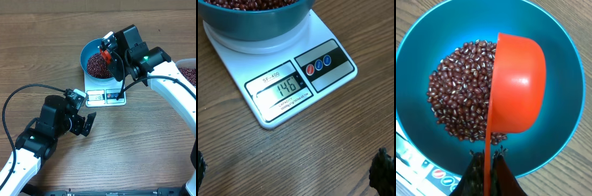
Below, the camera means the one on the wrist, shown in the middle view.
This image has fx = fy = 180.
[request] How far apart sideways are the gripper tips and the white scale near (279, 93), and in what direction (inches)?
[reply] Around 0.5 inches left.
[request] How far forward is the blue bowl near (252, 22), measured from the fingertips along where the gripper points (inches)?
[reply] 4.1 inches forward.
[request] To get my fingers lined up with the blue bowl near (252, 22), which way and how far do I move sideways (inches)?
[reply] Looks like 1.4 inches left.
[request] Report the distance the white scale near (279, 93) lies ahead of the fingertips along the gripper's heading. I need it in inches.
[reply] 5.0 inches in the pointing direction.
